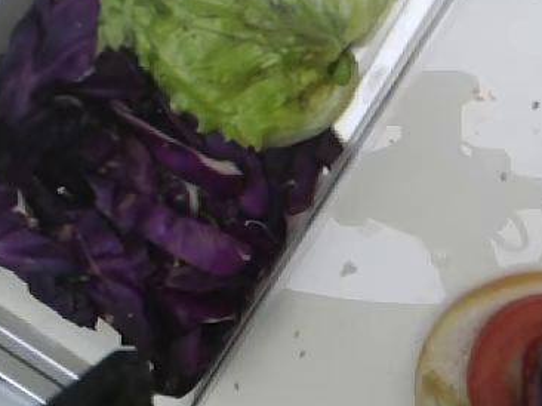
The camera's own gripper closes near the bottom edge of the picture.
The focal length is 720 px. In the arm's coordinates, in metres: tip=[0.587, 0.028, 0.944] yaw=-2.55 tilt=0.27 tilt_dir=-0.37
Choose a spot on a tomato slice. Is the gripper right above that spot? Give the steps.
Tomato slice: pixel (505, 353)
Where the gripper would land: (402, 244)
Offset right in the image ≈ 0.035 m
Offset up in the image ≈ -0.032 m
Image right, in the arm's axes = (cos(yaw), sin(yaw)) = (cos(-2.55), sin(-2.55)) = (-0.830, -0.558)
Image up, in the arm's axes = (-sin(yaw), cos(yaw)) = (0.558, -0.830)
Move = offset right × image right + offset up × image up = 0.035 × (-0.830, -0.558) + (-0.032) × (0.558, -0.830) = (-0.047, 0.007) m
New position = tip + move = (0.587, 0.028) + (-0.047, 0.007) = (0.540, 0.035) m
Distance to move = √((-0.047)² + 0.007²) = 0.048 m
Lined up (within 0.02 m)? 0.048 ≥ 0.02, so no
